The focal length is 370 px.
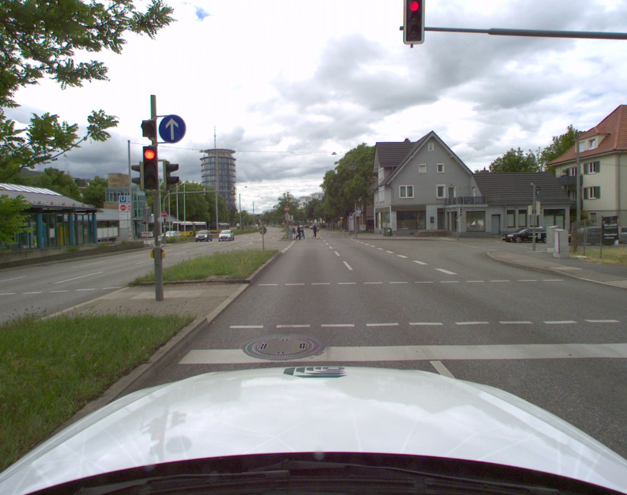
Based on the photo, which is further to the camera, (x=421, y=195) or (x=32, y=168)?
(x=421, y=195)

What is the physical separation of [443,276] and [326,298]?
4858 millimetres

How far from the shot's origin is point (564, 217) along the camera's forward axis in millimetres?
39962

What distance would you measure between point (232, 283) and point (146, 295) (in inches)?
85.2

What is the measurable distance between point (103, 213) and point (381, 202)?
134 feet

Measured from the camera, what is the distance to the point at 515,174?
139 feet

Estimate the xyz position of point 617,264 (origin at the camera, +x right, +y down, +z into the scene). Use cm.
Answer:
(974, 50, 1218)

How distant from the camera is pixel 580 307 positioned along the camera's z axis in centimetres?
690

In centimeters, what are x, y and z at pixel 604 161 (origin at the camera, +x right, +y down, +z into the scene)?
(3202, -941, 4100)

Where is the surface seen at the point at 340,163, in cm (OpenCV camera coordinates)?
(455, -1447, 6409)

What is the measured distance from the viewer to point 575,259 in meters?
14.2

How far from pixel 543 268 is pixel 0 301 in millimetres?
15065

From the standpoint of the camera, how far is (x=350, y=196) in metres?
59.4

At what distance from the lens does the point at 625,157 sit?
39.3 meters

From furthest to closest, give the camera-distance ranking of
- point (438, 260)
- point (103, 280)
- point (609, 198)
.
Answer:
1. point (609, 198)
2. point (438, 260)
3. point (103, 280)

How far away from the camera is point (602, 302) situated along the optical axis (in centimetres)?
736

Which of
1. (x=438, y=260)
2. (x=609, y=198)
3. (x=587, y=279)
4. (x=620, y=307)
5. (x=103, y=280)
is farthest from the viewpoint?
(x=609, y=198)

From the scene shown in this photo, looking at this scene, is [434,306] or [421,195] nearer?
[434,306]

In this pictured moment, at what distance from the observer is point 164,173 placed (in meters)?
7.59

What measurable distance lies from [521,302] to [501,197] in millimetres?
36763

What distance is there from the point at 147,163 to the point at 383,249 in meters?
17.8

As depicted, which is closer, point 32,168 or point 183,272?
point 32,168

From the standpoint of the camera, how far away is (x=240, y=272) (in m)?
10.5
